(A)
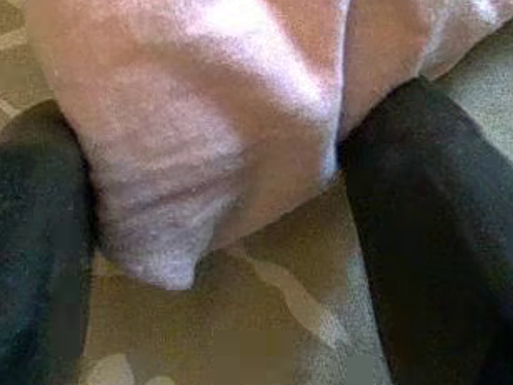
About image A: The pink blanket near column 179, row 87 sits 3.0 inches from the camera.
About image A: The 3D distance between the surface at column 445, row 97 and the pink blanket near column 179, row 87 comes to 1.5 inches.
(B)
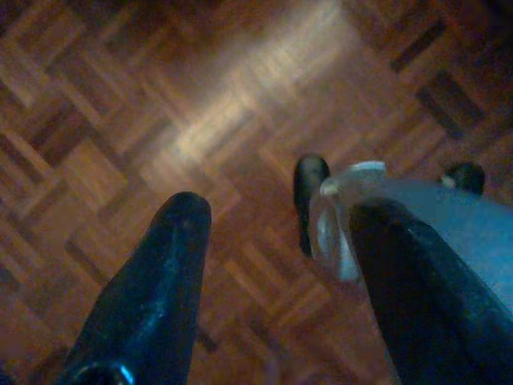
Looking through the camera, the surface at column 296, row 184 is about 24.6 inches away.
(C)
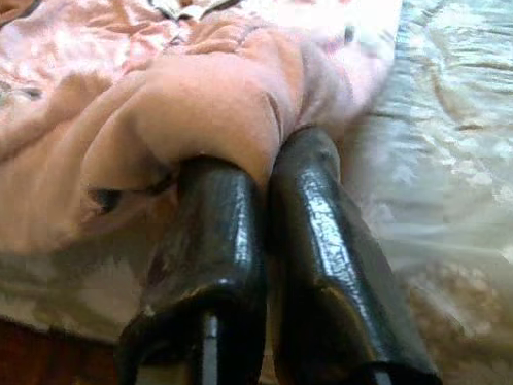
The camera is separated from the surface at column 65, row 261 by 17.8 inches.
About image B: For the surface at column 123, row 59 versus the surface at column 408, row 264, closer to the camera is the surface at column 408, row 264.
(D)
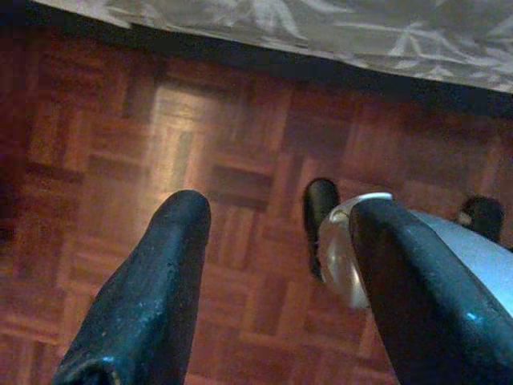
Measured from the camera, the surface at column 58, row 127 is 26.4 inches away.
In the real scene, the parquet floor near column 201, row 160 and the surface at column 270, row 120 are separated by 6.4 inches, point to point.
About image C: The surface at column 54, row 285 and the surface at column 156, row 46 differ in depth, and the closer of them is the surface at column 54, row 285.
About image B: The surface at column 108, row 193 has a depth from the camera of 26.2 inches.
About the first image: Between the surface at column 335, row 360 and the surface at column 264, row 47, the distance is 2.1 inches.
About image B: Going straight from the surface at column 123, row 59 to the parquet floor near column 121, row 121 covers 4.7 inches.
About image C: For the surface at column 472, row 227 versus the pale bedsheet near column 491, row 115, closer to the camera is the surface at column 472, row 227.
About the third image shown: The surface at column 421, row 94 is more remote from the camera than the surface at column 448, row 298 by 6.5 inches.
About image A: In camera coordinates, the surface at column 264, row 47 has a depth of 3.1 inches.
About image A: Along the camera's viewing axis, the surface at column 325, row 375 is 4.2 inches out.
